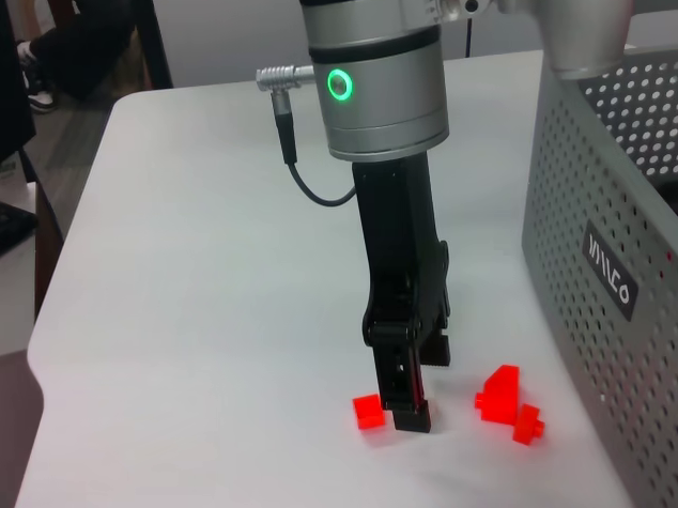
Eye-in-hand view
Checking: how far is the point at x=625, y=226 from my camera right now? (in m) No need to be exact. 0.29 metres, roughly.
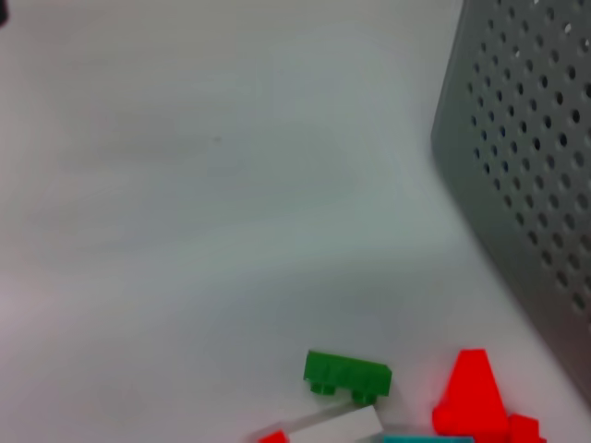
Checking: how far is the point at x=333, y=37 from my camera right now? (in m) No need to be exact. 0.39 metres, roughly.
